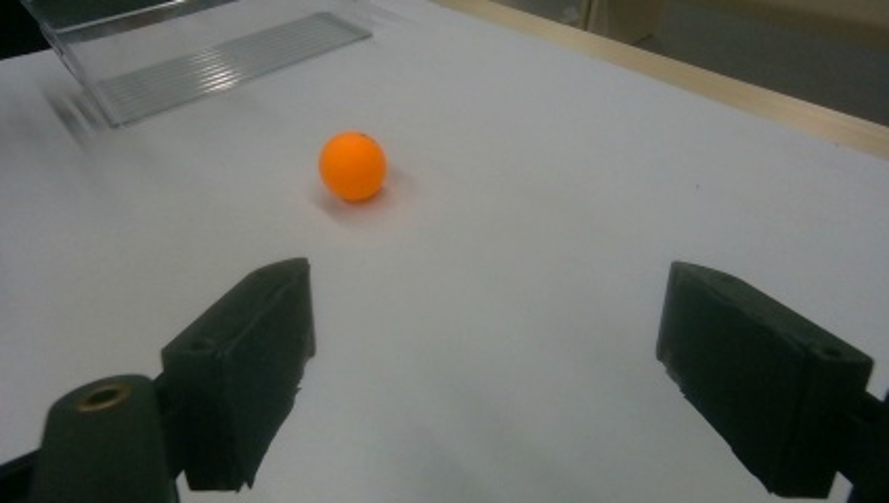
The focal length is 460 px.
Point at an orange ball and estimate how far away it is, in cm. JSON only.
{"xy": [353, 158], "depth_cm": 26.0}
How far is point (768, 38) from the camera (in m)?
1.828
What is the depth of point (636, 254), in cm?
25.3
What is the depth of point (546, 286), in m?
0.240
